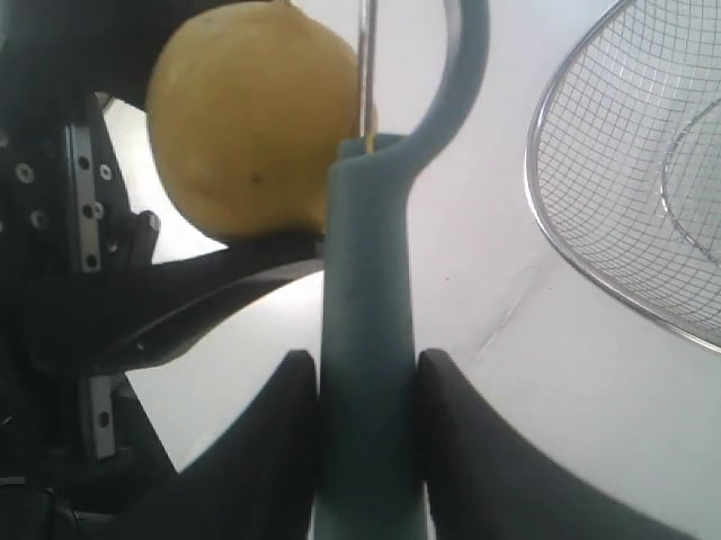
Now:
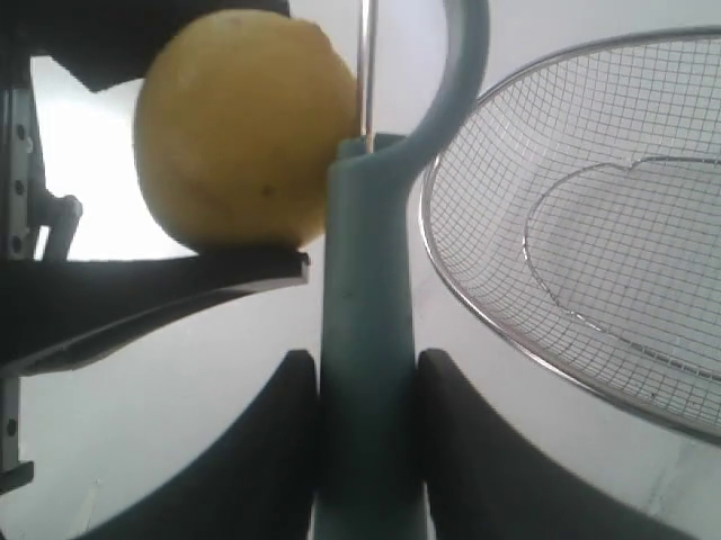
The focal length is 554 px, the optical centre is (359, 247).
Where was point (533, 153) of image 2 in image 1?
[663, 86]
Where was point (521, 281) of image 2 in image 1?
[661, 238]
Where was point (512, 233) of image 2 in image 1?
[646, 183]
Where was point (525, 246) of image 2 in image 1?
[664, 197]
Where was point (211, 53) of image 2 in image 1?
[191, 53]
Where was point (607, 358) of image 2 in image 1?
out of view
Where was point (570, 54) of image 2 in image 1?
out of view
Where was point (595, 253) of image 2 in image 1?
out of view
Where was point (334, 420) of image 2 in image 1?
moved
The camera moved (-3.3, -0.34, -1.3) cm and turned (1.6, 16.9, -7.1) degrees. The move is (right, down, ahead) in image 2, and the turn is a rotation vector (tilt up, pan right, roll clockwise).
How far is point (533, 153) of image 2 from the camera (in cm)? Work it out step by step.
Match in image 1: (663, 86)
Lens distortion: small
With the camera's turn undone = (663, 86) rotated by (-1.6, -16.9, 7.1) degrees = (488, 144)
Parallax in x = 488 - 533 = -45 px
Pixels from centre = 488 - 359 = 129 px
Depth = (focal length * move right - pixels from centre * move ahead) / parallax = (554 * (-3.3) - 129 * (-1.3)) / (-45) = (-1828.2 - (-167.7)) / (-45) = -1660.5 / (-45) = 36.9 cm
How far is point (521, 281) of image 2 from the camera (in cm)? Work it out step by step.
Match in image 1: (661, 238)
Lens distortion: small
With the camera's turn undone = (661, 238) rotated by (-1.6, -16.9, 7.1) degrees = (472, 278)
Parallax in x = 472 - 521 = -49 px
Pixels from centre = 472 - 359 = 113 px
Depth = (focal length * move right - pixels from centre * move ahead) / parallax = (554 * (-3.3) - 113 * (-1.3)) / (-49) = (-1828.2 - (-146.9)) / (-49) = -1681.3 / (-49) = 34.3 cm
